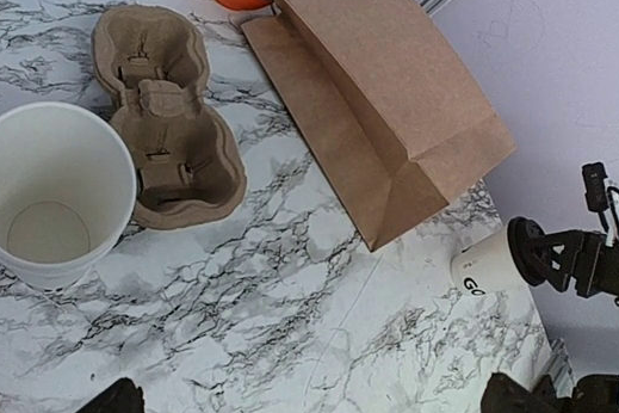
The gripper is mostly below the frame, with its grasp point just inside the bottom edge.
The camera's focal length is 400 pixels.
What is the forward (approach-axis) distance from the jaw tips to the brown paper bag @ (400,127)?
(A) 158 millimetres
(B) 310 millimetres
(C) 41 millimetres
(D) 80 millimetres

(B) 310 millimetres

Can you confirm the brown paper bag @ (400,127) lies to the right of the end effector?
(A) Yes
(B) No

(A) Yes

